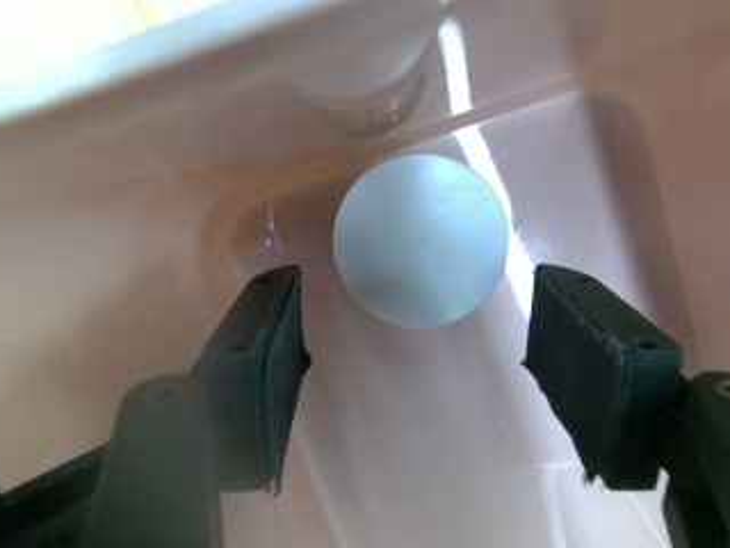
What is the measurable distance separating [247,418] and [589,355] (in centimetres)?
5.4

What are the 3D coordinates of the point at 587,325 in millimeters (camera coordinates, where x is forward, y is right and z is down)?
(79, 36, 8)

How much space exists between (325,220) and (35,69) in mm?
107

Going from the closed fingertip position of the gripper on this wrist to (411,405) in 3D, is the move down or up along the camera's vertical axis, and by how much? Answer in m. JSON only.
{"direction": "down", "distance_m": 0.041}

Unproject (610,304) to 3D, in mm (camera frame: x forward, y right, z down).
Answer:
(83, 41, 5)

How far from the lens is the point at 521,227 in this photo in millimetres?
166

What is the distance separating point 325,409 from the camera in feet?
0.589

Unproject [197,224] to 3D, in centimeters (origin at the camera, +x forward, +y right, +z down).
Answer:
(17.0, -5.7, -1.7)

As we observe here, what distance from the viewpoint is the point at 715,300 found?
0.536 ft

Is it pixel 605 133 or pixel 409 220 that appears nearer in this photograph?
pixel 409 220

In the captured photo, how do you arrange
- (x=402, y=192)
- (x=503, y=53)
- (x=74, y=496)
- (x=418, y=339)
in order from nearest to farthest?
(x=74, y=496) → (x=402, y=192) → (x=503, y=53) → (x=418, y=339)

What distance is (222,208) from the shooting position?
170mm

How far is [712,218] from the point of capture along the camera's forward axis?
159 millimetres

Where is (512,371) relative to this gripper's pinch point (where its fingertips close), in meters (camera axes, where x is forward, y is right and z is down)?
(0.061, 0.041, 0.028)

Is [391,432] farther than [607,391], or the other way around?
[391,432]

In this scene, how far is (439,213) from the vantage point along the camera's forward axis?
8.7cm

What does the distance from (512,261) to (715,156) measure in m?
0.071

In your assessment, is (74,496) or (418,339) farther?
(418,339)

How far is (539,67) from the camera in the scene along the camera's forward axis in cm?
15.4

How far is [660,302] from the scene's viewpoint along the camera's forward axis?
0.547 ft

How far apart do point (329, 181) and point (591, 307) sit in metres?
0.104

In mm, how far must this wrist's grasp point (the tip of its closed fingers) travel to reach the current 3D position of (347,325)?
65

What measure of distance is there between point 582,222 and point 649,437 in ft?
0.347

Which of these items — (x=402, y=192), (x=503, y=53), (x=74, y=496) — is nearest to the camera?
(x=74, y=496)

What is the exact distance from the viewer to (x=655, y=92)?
155 millimetres

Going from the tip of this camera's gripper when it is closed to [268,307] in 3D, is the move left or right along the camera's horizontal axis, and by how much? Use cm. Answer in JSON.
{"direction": "left", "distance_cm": 2.8}

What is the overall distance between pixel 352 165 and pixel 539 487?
0.440 ft
